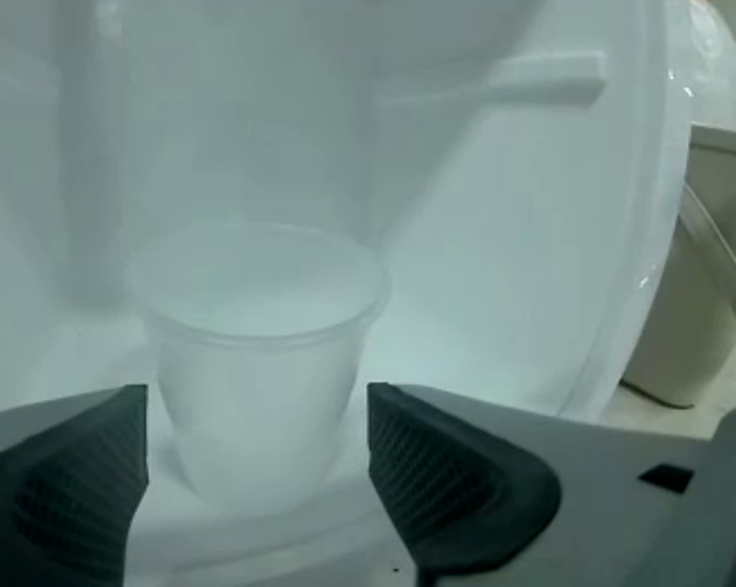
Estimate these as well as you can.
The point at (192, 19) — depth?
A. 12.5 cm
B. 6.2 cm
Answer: A
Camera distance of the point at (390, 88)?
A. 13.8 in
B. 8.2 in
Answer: B
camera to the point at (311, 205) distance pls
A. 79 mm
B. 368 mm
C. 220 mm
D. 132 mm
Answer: C
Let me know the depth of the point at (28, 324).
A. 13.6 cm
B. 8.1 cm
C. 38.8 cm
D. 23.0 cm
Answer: A
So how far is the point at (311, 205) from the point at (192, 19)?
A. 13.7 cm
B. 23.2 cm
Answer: A
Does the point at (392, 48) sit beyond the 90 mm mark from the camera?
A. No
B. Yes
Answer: B
